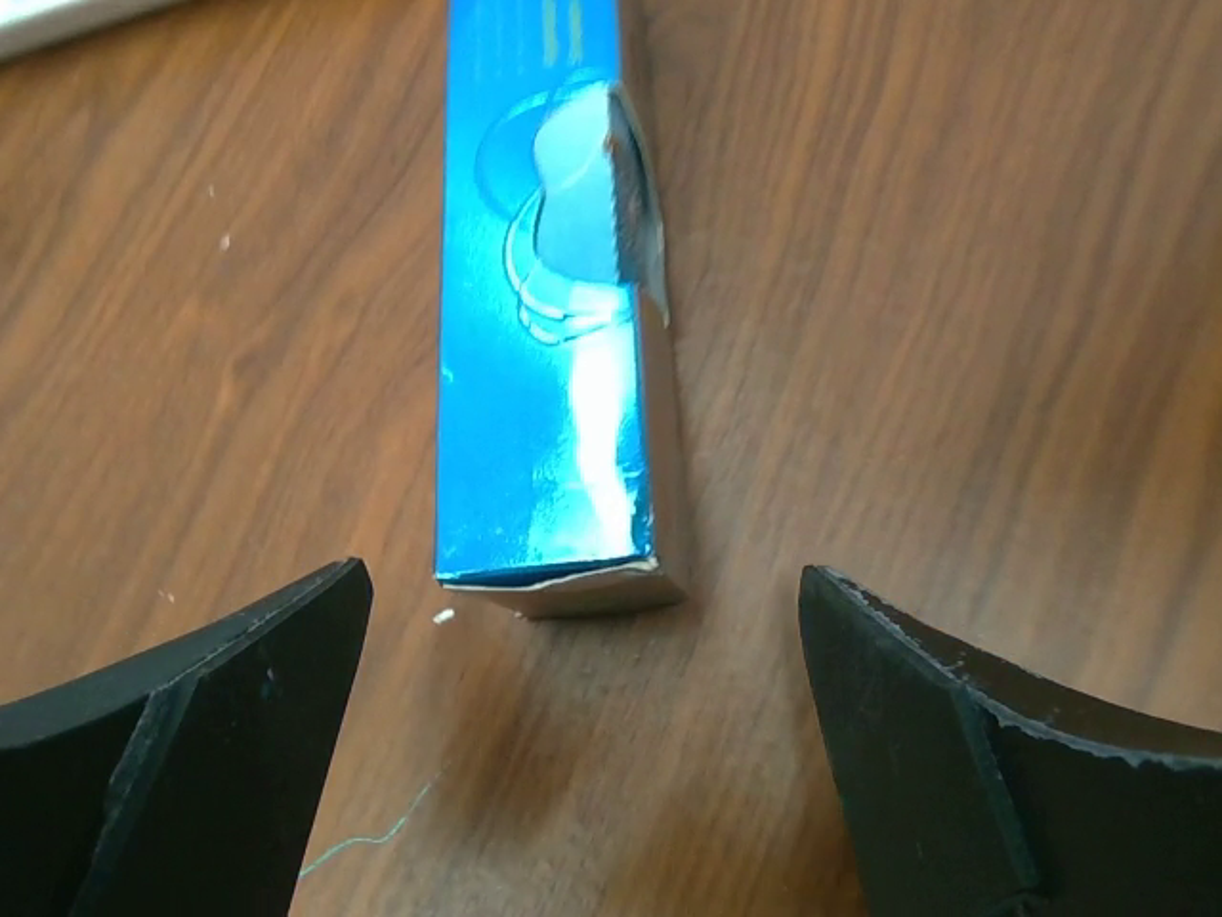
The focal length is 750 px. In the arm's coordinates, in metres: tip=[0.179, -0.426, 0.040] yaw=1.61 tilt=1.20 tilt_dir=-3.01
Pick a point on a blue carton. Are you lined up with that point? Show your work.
Blue carton: pixel (558, 419)
Spot straight below the gripper: (582, 587)
Gap right in the picture ≈ 0.001 m
Gap up in the picture ≈ 0.026 m
Picture right, in the arm's axes = (cos(yaw), sin(yaw)) = (cos(1.61), sin(1.61)) = (-0.039, 0.999)
Picture up, in the arm's axes = (-sin(yaw), cos(yaw)) = (-0.999, -0.039)
Move = gap right × picture right + gap up × picture up = 0.001 × (-0.039, 0.999) + 0.026 × (-0.999, -0.039) = (-0.026, 0.000) m
Goal = tip + move = (0.179, -0.426) + (-0.026, 0.000) = (0.153, -0.426) m
Distance to move = √((-0.026)² + 0.000²) = 0.026 m
Lined up (within 0.02 m)? 0.026 ≥ 0.02, so no
